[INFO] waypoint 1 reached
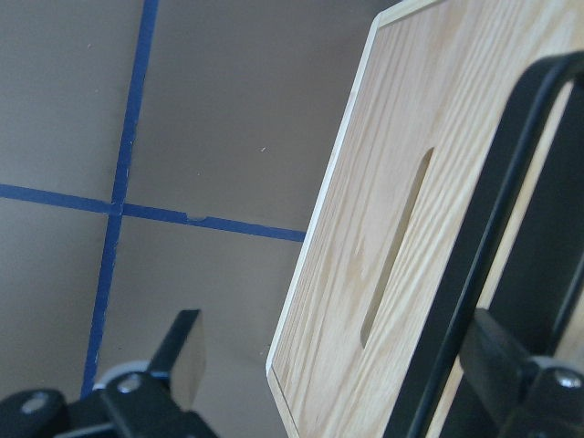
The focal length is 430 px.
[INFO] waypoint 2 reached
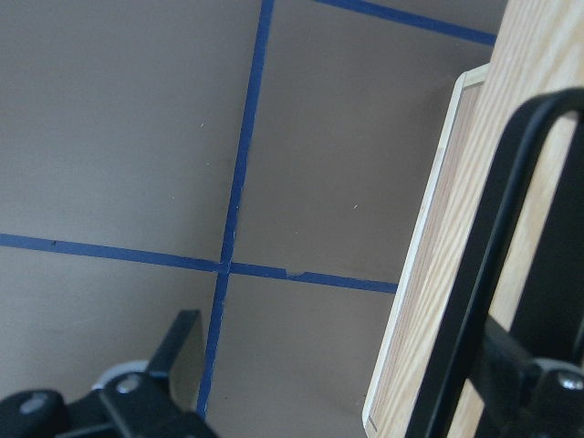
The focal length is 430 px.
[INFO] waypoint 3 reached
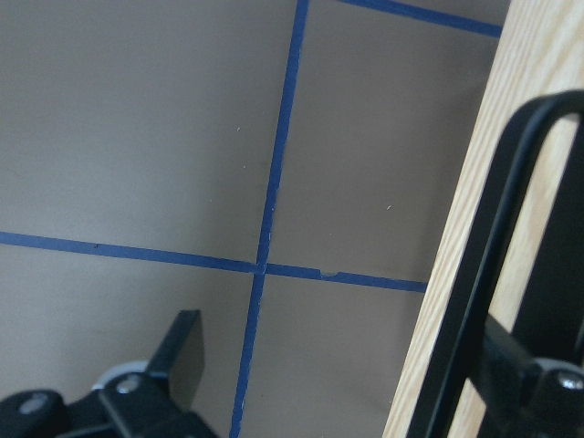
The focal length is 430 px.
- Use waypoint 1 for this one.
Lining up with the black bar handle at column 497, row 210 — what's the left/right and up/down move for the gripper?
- Go 47mm right and 47mm up.
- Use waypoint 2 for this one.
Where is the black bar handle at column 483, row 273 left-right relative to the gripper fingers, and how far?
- That's 42mm right.
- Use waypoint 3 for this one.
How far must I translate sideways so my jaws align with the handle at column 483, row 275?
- 42mm right, approximately.
